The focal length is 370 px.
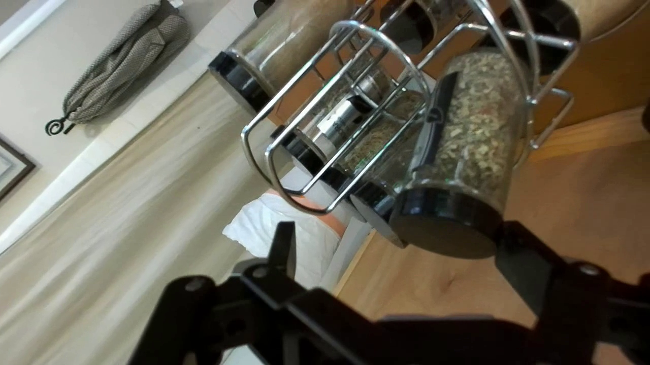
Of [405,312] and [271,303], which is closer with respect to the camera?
[271,303]

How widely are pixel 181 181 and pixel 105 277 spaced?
0.482m

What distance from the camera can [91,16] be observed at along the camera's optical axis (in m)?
1.621

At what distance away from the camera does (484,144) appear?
159 millimetres

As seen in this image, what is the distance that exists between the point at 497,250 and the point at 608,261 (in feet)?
0.519

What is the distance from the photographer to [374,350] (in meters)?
0.074

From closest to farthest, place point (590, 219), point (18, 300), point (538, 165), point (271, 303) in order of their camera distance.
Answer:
point (271, 303), point (590, 219), point (538, 165), point (18, 300)

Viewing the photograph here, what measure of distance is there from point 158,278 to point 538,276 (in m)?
1.634

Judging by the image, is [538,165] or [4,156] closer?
[538,165]

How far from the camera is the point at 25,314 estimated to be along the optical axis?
146.5cm

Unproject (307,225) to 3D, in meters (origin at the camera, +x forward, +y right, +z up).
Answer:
(0.836, -0.044, -0.092)

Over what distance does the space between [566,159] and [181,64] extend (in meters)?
1.640

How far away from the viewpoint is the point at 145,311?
4.956ft

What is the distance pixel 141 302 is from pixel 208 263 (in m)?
0.300

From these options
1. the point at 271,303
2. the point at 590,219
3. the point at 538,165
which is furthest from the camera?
the point at 538,165

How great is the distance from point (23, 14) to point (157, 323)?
6.734 feet

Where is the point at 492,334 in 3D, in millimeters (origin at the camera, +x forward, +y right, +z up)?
(90, 40, -36)

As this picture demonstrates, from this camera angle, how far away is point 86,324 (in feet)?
4.892

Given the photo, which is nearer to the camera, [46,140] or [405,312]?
[405,312]

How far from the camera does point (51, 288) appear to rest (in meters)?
1.490

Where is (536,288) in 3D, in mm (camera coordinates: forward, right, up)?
(129, 72, -36)

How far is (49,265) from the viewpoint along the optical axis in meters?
1.499

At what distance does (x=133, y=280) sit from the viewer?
1.520 m
